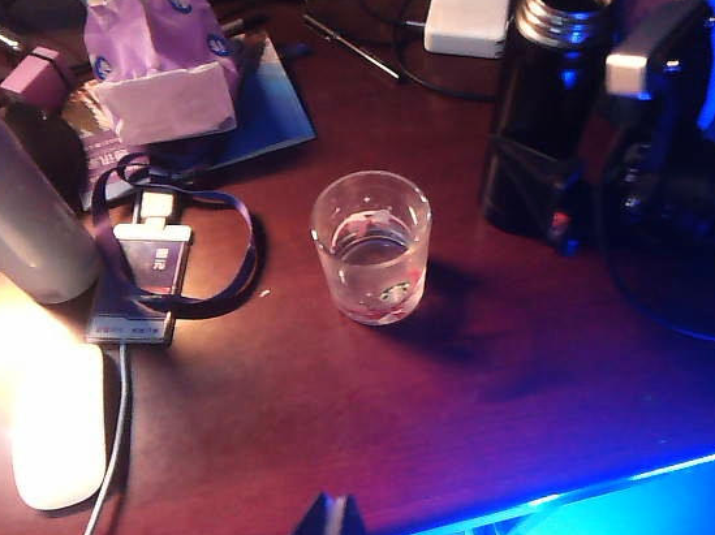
Moving the cup over to the white mouse requires a horizontal shift in the frame to the left.
Vertical direction of the cup from the white mouse in the frame: up
